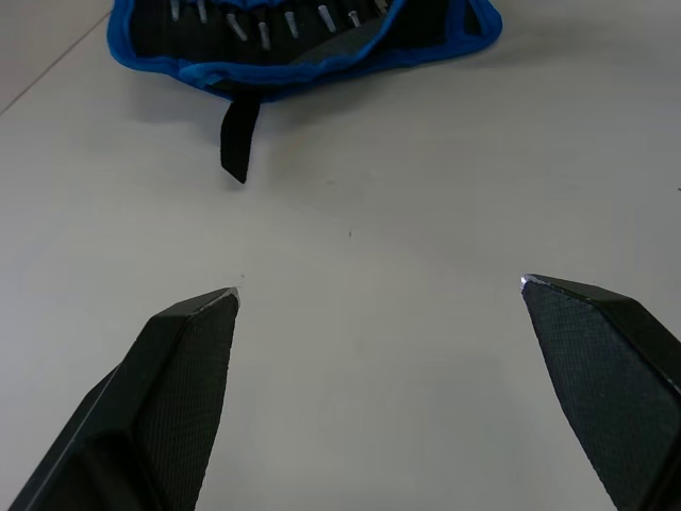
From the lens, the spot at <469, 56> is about 9.1 inches away.
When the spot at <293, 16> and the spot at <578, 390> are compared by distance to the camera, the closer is the spot at <578, 390>.
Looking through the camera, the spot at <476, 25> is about 9.4 inches away.
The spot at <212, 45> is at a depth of 9.0 inches.
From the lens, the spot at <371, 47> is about 8.7 inches away.
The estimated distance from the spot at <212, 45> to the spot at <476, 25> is 5.9 inches.
